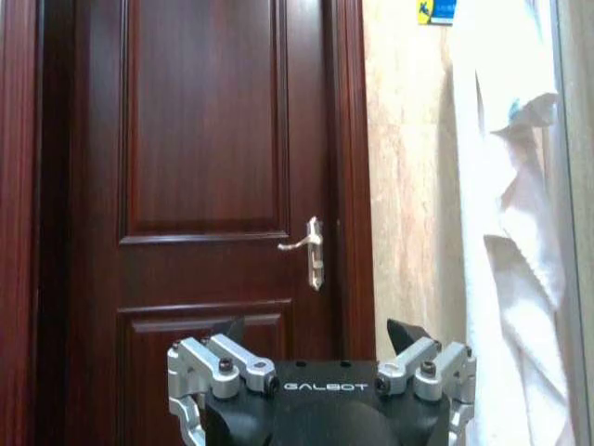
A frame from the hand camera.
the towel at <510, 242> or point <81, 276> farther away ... Point <81, 276>.
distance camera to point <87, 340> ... 72 cm.
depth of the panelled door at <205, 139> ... 79 cm.
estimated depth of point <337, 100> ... 76 cm.
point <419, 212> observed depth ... 75 cm.
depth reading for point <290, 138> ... 82 cm.
